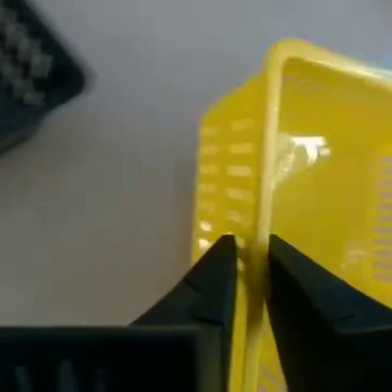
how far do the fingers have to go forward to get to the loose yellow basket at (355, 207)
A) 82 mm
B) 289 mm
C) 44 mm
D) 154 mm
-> A) 82 mm
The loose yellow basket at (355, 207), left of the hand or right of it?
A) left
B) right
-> B) right
